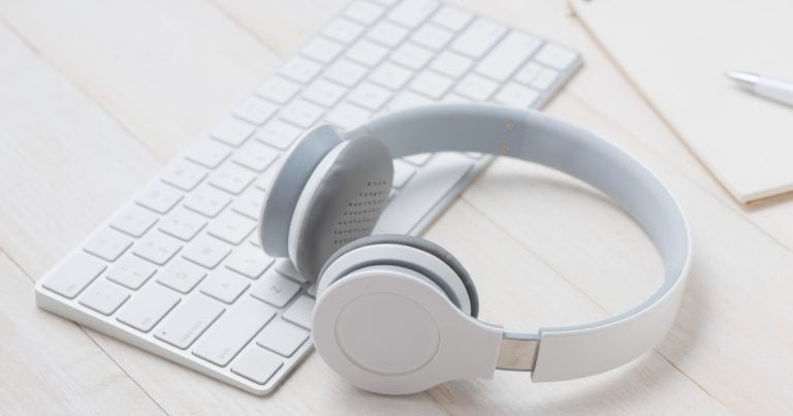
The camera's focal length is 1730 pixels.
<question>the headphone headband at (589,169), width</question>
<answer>~14.7cm</answer>
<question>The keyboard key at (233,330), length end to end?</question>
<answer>~3.8cm</answer>
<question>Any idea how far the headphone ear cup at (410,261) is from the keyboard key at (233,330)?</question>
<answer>~11.1cm</answer>
